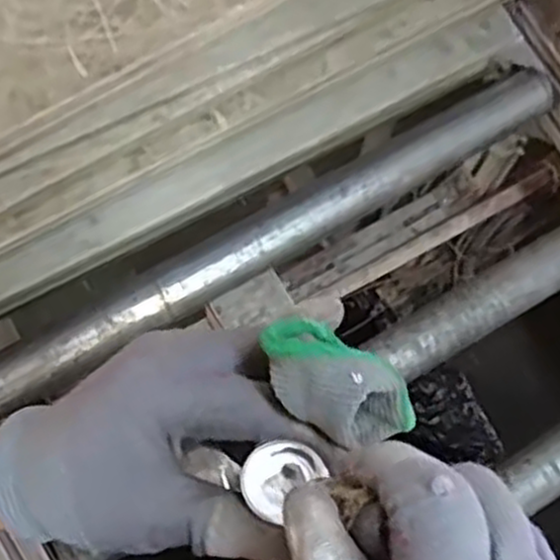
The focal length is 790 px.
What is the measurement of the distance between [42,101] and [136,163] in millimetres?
88

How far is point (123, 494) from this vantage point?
0.868 feet

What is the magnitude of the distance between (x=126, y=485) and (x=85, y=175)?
1.229 feet

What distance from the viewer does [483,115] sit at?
75.3 centimetres

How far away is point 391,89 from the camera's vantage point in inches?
26.94

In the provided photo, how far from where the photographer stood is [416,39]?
686mm

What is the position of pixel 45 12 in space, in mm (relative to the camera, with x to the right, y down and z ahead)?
(-159, -178, 569)

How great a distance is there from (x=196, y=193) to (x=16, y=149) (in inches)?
5.79

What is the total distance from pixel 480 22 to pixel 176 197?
1.002ft

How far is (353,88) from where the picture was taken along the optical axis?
683 mm

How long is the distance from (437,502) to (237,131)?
49.8 cm

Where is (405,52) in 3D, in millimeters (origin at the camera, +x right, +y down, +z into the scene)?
(106, -187, 697)

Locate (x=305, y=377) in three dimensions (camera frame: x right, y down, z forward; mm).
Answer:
(8, 32, 250)

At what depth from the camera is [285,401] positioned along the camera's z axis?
10.09 inches

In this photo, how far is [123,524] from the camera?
0.878 ft

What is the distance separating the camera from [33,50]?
560 mm

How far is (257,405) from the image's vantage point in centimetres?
27.0

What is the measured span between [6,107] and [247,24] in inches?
7.02
